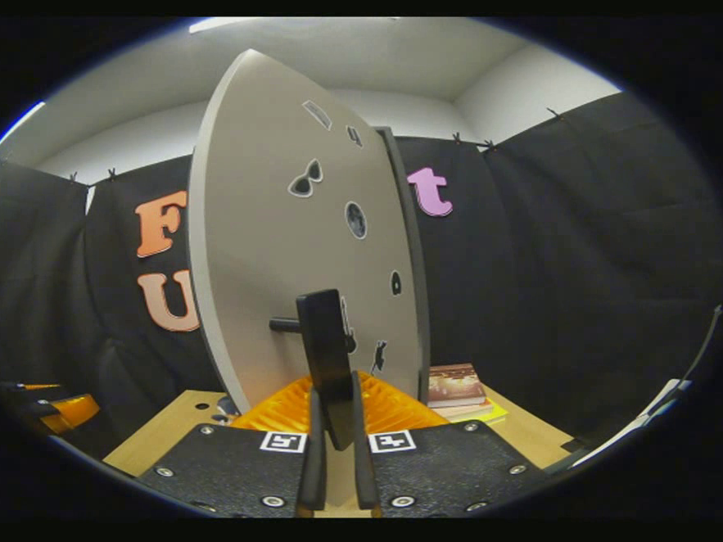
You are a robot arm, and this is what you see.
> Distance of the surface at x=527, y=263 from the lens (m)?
Its depth is about 1.066 m.
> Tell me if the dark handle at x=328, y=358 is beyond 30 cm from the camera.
no
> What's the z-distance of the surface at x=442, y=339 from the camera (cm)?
105.2 cm.
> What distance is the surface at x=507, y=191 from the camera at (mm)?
Depth: 1121 mm.
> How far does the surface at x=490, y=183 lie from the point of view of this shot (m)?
Roughly 1.128 m from the viewpoint.
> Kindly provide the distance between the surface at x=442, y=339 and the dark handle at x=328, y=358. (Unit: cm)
Around 104.4 cm.
